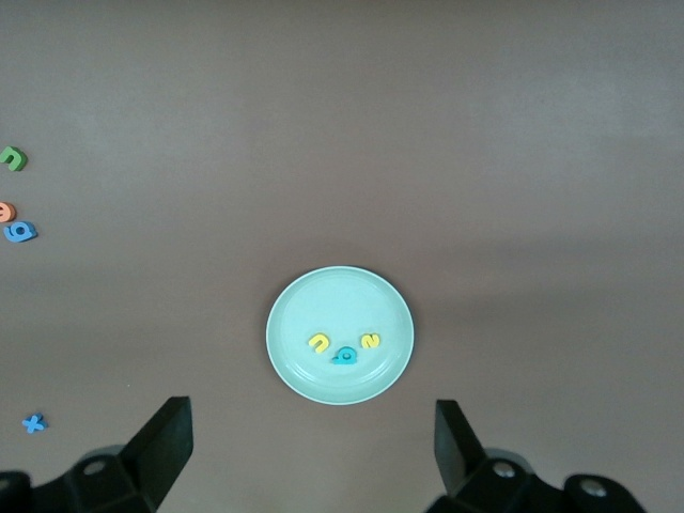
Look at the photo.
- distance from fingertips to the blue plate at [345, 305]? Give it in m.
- 0.405 m
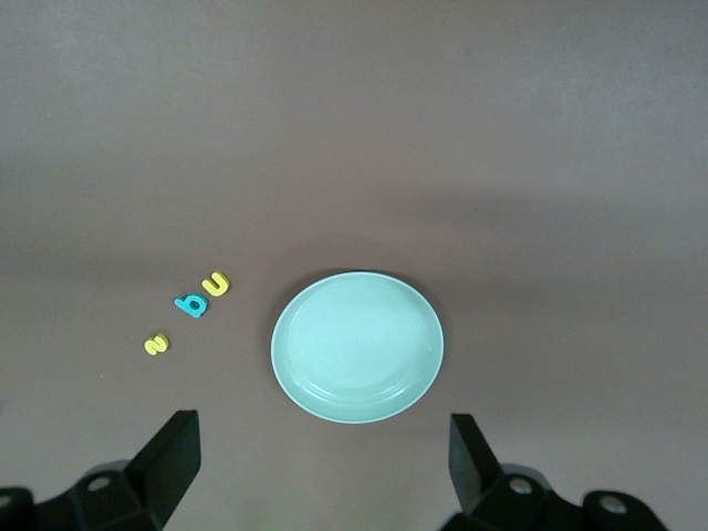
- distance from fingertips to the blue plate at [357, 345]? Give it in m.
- 0.353 m
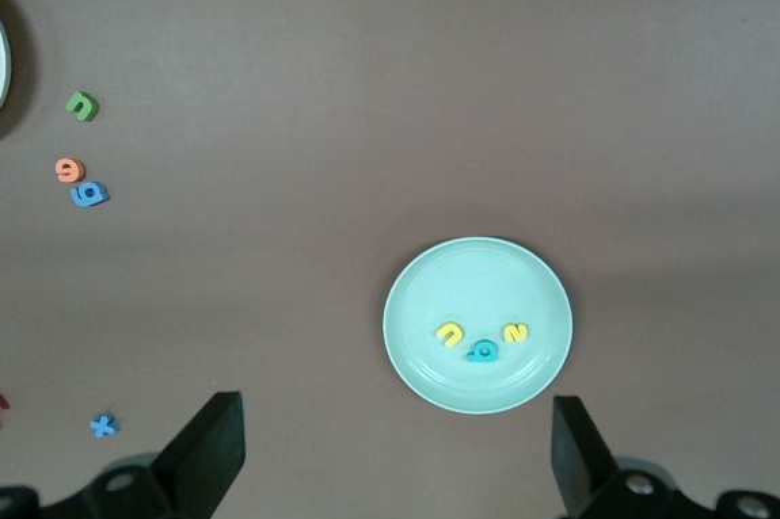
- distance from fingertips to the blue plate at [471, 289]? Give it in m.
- 0.405 m
